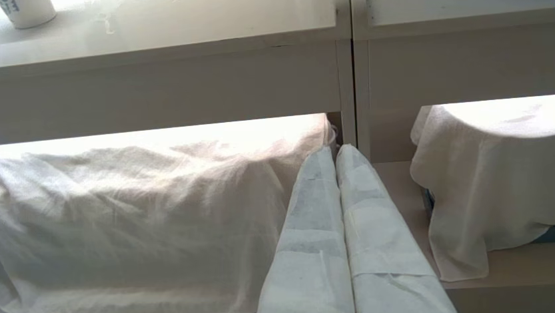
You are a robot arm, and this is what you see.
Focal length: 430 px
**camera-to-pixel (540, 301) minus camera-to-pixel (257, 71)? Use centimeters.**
27

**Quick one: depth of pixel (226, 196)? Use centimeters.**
75

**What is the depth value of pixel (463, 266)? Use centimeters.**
75

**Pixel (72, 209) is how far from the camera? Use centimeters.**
81

